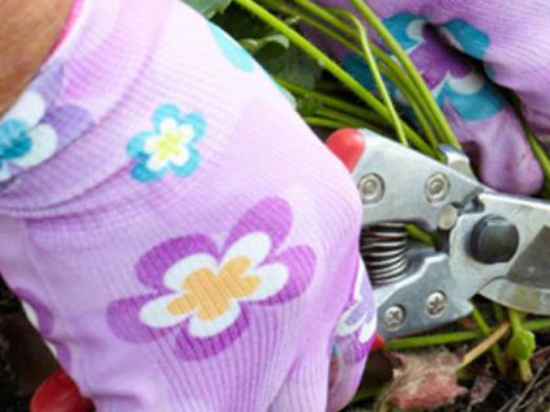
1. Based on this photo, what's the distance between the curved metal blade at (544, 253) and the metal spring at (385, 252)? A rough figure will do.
6 centimetres.
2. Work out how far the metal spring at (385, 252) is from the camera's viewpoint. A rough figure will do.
68 centimetres.
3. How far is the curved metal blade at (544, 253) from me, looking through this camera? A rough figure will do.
72 centimetres.
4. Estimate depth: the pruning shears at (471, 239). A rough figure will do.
70 centimetres.
